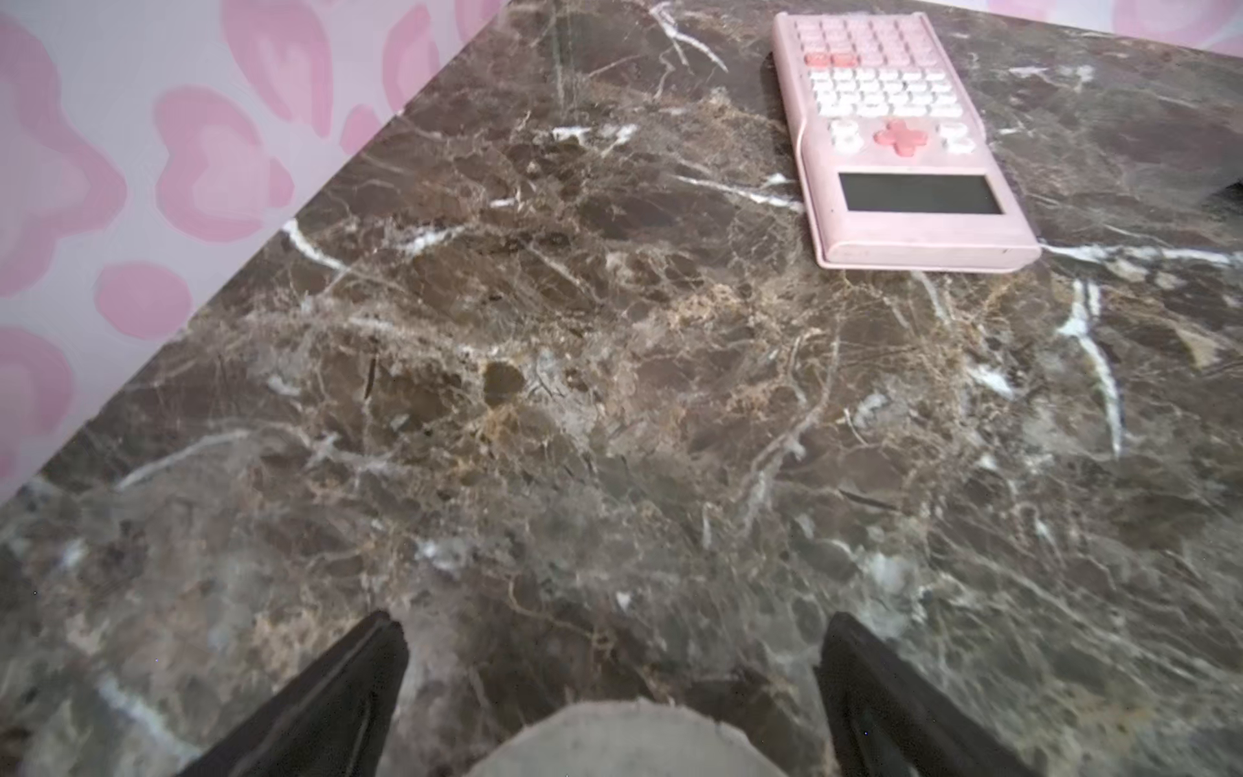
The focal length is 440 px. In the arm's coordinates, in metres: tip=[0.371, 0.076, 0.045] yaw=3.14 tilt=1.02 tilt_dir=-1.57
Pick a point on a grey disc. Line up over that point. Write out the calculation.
Grey disc: pixel (625, 740)
Spot straight below the gripper: (613, 641)
Error right in the picture: about 0.003 m
Error up in the picture: about -0.021 m
Picture right, in the arm's axes = (cos(yaw), sin(yaw)) = (cos(3.14), sin(3.14)) = (-1.000, 0.002)
Picture up, in the arm's axes = (-sin(yaw), cos(yaw)) = (-0.002, -1.000)
Move = error right * picture right + error up * picture up = 0.003 * (-1.000, 0.002) + (-0.021) * (-0.002, -1.000) = (-0.003, 0.021) m
Target = tip + move = (0.371, 0.076) + (-0.003, 0.021) = (0.368, 0.097) m
Length of the move = sqrt((-0.003)^2 + 0.021^2) = 0.021 m
Already lined up (within 0.02 m)? 0.021 >= 0.02, so no
